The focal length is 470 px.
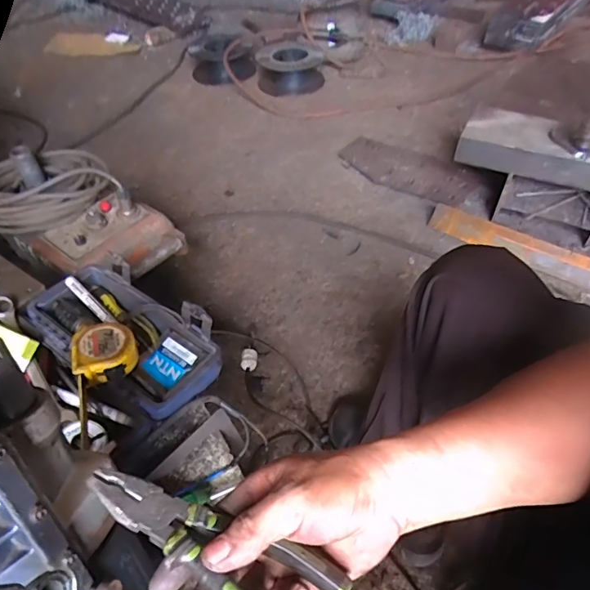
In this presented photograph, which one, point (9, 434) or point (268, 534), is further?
point (9, 434)

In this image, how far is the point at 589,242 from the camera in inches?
47.22

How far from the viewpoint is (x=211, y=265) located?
1203 mm

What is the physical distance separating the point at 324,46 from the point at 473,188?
85.3cm

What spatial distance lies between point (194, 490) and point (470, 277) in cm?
37.9

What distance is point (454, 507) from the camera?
30.4 cm

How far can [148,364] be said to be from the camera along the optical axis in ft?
1.97

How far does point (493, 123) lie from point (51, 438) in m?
1.23

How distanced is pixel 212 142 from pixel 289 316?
0.71 metres

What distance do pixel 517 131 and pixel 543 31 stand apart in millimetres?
667

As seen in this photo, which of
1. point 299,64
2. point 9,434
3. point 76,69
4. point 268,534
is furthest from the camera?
point 76,69

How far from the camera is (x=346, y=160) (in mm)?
1476

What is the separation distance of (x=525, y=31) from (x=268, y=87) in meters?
0.89

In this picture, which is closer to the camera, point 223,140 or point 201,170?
point 201,170

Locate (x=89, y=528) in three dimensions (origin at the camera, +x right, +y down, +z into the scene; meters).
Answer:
(-0.149, 0.169, 0.326)

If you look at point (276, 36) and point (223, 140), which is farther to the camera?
point (276, 36)

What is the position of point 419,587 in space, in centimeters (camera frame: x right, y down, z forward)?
(19.6, 46.0, 70.0)

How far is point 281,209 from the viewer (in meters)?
1.34

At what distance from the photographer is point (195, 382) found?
565mm

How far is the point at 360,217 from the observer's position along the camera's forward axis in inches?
50.60

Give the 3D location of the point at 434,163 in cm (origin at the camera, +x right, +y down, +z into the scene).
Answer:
(40.8, -38.3, 140.9)

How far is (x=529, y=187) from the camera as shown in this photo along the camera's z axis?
1.21 meters

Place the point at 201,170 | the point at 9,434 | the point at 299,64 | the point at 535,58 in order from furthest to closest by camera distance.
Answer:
the point at 299,64 → the point at 535,58 → the point at 201,170 → the point at 9,434
